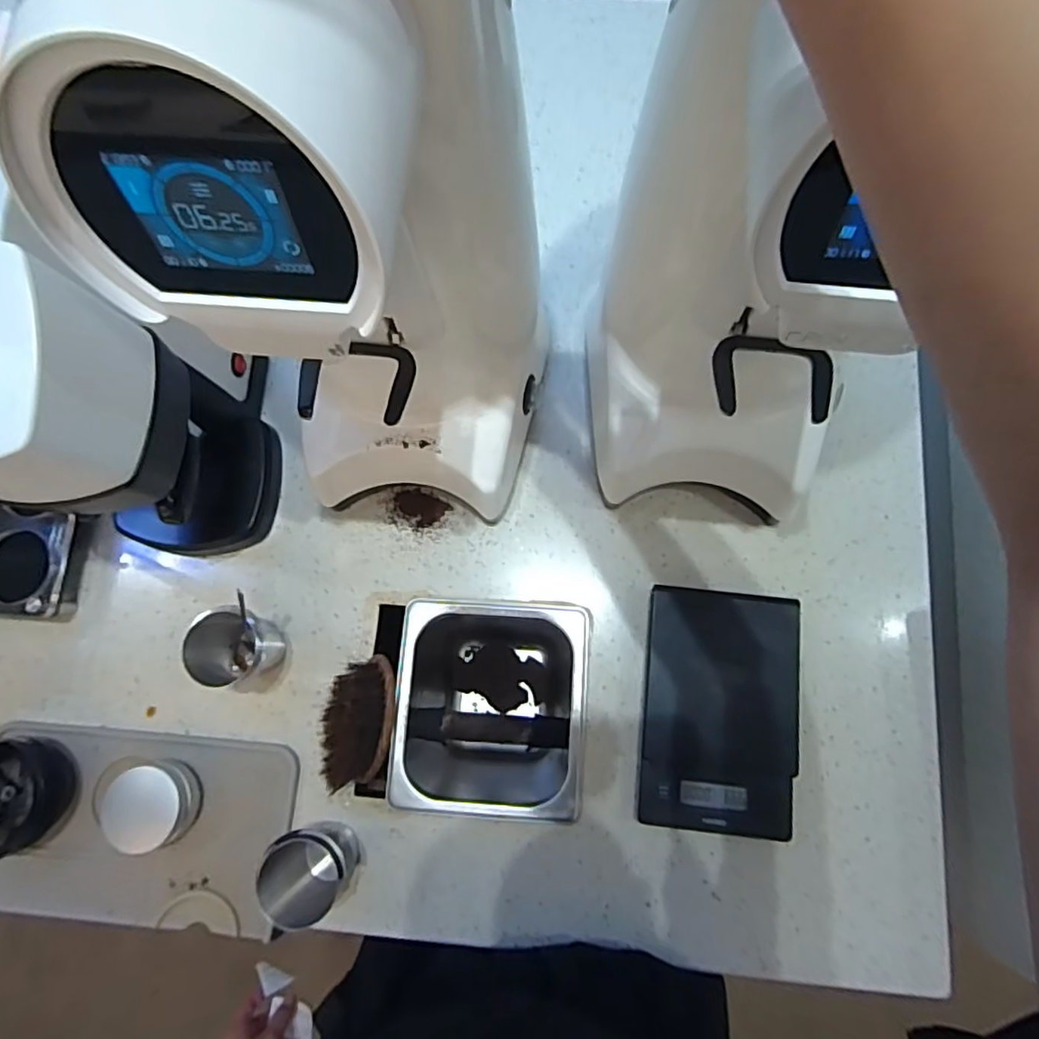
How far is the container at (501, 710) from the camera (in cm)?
57.9
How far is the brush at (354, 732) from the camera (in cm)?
47.3
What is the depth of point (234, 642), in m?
0.466
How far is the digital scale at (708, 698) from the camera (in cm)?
48.9
